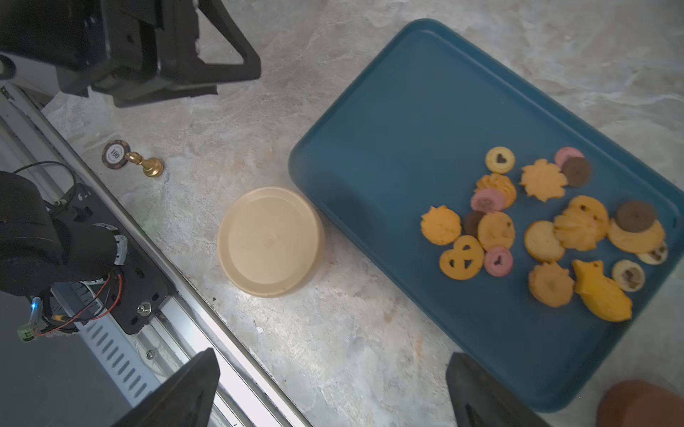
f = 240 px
1. From the camera's view, the space between the cookies at x=581, y=223 and the poker chip at x=116, y=155 lies on which side of the poker chip at x=116, y=155, left or right?
Right.
2. Pushing the poker chip at x=116, y=155 in a straight line until it touches the cookies at x=581, y=223: which way does the poker chip at x=116, y=155 travel in the camera's view, right or left?
Right.
3. If the photo were a map with north at the top, would the poker chip at x=116, y=155 be south of the cookies at x=581, y=223?
No.
